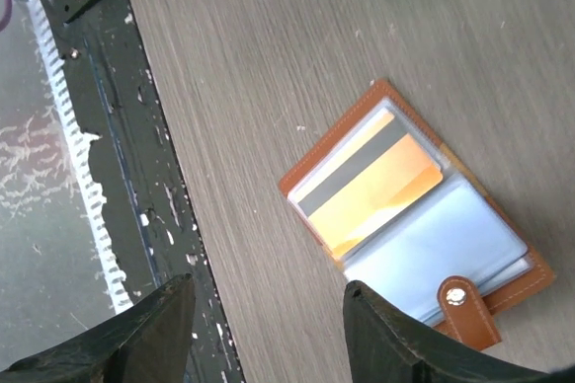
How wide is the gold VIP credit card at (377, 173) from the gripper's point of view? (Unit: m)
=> About 0.059 m across.
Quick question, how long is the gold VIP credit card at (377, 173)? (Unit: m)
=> around 0.085 m
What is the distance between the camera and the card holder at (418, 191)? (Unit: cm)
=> 25.9 cm.
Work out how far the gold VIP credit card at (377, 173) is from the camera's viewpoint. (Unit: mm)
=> The camera is 269 mm from the gold VIP credit card at (377, 173).
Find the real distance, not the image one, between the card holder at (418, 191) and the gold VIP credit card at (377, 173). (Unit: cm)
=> I'd say 2.8 cm.
